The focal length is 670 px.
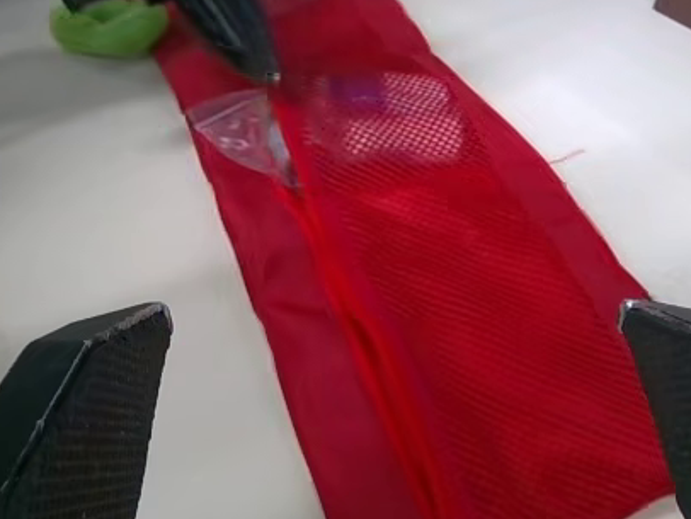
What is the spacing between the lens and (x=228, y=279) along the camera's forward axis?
1.015ft

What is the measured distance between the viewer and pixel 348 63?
0.416 meters

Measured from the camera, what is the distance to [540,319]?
29.8cm

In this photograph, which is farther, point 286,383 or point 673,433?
point 286,383

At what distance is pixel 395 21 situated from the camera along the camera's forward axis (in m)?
0.466

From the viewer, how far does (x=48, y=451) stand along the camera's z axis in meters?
0.062

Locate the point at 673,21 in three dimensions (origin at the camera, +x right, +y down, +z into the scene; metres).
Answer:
(0.253, -0.184, 0.522)

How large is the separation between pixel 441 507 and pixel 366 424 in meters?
0.043

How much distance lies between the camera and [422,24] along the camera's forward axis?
1.567ft

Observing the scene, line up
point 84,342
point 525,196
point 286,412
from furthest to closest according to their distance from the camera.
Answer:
point 525,196
point 286,412
point 84,342

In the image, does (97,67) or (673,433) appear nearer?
(673,433)

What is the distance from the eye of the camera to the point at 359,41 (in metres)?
0.438

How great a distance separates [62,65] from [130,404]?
38.2cm

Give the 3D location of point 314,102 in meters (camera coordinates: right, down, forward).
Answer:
(-0.019, -0.090, 0.383)

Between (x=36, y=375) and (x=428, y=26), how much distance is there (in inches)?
17.88

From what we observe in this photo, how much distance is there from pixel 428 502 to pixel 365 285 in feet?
0.337

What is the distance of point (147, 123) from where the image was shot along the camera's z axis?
0.377 metres

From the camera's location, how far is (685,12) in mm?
513

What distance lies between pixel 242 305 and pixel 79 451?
233 mm

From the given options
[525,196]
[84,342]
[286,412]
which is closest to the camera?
[84,342]

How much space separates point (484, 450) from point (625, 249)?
0.147 meters

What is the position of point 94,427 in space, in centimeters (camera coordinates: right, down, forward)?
(-2.8, 1.9, 7.1)

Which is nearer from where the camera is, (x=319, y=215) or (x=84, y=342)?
(x=84, y=342)
